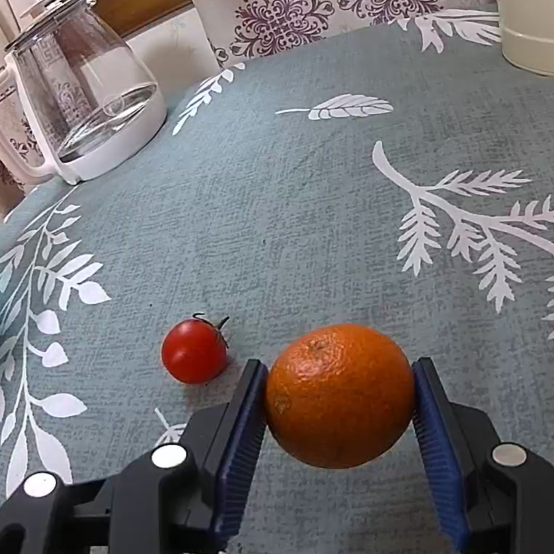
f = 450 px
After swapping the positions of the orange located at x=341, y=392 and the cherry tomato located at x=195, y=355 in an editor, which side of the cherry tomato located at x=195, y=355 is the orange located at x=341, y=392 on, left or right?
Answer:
left
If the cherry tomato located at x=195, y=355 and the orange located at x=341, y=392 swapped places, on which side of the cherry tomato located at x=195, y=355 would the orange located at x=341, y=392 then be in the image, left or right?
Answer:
left
